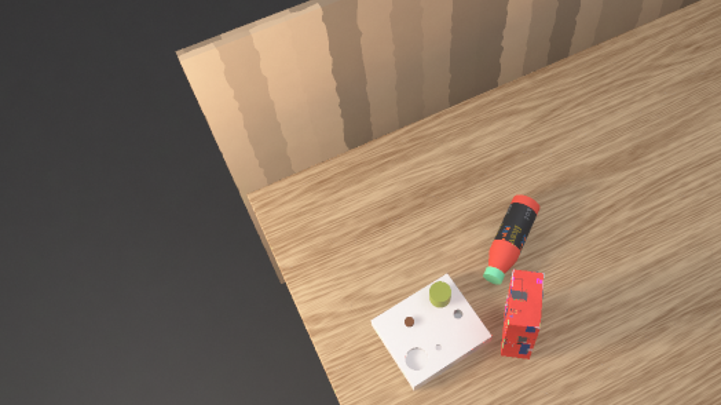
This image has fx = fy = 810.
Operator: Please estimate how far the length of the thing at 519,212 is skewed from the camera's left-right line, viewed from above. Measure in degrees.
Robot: 63
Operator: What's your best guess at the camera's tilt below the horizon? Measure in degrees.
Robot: 62
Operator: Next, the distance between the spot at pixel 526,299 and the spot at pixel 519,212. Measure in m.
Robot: 0.203
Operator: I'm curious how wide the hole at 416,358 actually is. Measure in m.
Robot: 0.034
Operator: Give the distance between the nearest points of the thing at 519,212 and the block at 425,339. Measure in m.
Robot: 0.043
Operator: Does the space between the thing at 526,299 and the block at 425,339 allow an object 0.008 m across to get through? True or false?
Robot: True.
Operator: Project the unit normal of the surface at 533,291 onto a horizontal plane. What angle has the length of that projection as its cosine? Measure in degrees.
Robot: 90
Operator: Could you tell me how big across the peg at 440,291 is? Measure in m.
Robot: 0.032
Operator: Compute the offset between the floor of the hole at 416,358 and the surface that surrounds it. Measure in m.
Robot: 0.009
